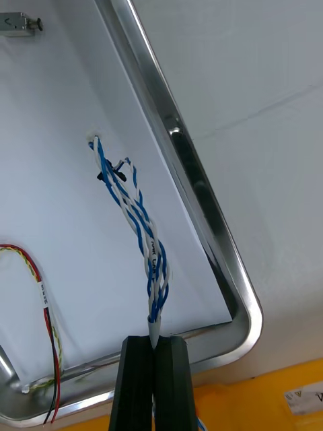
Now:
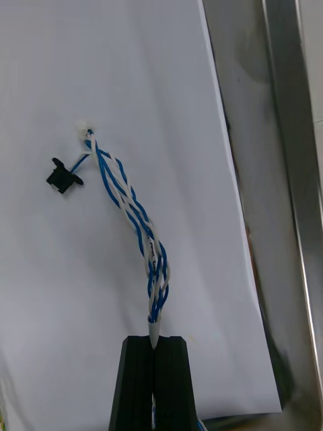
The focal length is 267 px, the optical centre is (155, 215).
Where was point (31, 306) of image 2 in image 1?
[64, 260]
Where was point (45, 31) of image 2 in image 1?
[51, 107]
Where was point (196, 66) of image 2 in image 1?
[132, 109]
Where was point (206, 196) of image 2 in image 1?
[153, 181]
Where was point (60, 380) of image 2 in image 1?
[87, 308]
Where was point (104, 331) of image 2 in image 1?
[108, 274]
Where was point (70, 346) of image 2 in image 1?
[90, 285]
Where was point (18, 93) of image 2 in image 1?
[42, 140]
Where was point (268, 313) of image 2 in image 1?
[209, 252]
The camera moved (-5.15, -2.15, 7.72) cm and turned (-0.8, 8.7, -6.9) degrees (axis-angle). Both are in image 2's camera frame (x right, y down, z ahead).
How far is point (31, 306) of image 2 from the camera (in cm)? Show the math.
Match in image 1: (64, 260)
Lens distortion: small
Without the rotation = (64, 260) rotated by (0.8, -8.7, 6.9) degrees = (11, 245)
Disparity in y = 245 - 306 = -61 px
Pixels from centre = 245 - 215 = 30 px
Depth = (focal length · move down - pixels from centre · move ahead) / disparity = (267 · (-2.15) - 30 · 7.72) / (-61) = (-574.05 - 231.6) / (-61) = -805.65 / (-61) = 13.2 cm
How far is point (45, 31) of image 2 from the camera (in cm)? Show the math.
Match in image 1: (51, 107)
Lens distortion: small
Without the rotation = (51, 107) rotated by (0.8, -8.7, 6.9) degrees = (16, 79)
Disparity in y = 79 - 31 = 48 px
Pixels from centre = 79 - 215 = -136 px
Depth = (focal length · move down - pixels from centre · move ahead) / disparity = (267 · (-2.15) - (-136) · 7.72) / 48 = (-574.05 - (-1049.92)) / 48 = 475.87 / 48 = 9.9 cm
